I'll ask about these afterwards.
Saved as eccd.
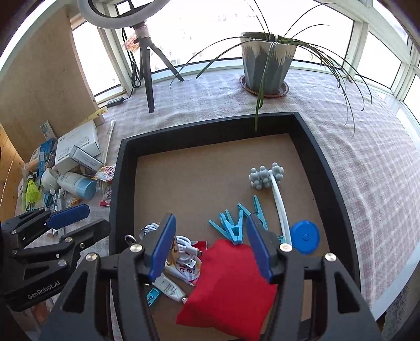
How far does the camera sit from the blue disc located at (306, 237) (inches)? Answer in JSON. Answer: {"value_in": 6.9}
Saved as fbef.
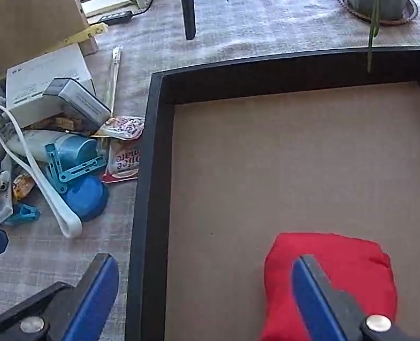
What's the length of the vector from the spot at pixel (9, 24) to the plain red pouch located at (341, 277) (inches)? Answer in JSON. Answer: {"value_in": 22.0}
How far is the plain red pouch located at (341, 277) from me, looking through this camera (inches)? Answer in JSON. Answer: {"value_in": 7.9}
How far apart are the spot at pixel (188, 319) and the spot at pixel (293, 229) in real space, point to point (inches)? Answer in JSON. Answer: {"value_in": 4.5}
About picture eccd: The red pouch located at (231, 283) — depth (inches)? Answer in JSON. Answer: {"value_in": 5.5}
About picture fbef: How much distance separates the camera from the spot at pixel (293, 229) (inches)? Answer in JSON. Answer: {"value_in": 10.6}
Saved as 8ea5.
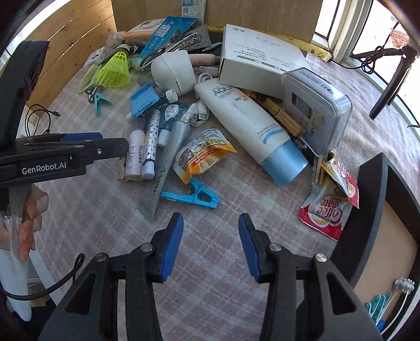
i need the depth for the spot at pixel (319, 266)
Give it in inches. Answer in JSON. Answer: {"value_in": 2.2}
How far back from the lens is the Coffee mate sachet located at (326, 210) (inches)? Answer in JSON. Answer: {"value_in": 5.0}
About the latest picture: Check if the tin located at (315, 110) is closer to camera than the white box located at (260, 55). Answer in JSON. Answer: {"value": true}
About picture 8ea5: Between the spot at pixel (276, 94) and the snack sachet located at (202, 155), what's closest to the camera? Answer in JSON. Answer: {"value": "snack sachet located at (202, 155)"}
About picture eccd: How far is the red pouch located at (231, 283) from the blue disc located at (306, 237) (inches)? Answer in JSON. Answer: {"value_in": 4.6}
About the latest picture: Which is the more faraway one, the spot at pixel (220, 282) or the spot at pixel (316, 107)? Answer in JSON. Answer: {"value": "spot at pixel (220, 282)"}
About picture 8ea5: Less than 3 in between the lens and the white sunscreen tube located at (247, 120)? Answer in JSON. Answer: {"value": false}
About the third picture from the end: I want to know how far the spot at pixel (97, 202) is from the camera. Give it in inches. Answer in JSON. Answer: {"value_in": 9.7}
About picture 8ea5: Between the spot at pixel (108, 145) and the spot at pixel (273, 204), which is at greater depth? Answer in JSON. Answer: {"value": "spot at pixel (273, 204)"}
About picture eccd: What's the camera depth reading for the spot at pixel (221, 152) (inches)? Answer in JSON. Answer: {"value_in": 10.6}
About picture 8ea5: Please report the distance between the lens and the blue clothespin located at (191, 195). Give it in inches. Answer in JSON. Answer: {"value_in": 5.4}
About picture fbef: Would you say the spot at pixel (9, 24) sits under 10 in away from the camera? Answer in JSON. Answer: {"value": false}
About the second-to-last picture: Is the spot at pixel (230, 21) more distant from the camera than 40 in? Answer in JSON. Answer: {"value": false}
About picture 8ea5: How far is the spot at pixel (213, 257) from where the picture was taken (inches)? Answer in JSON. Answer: {"value_in": 5.2}
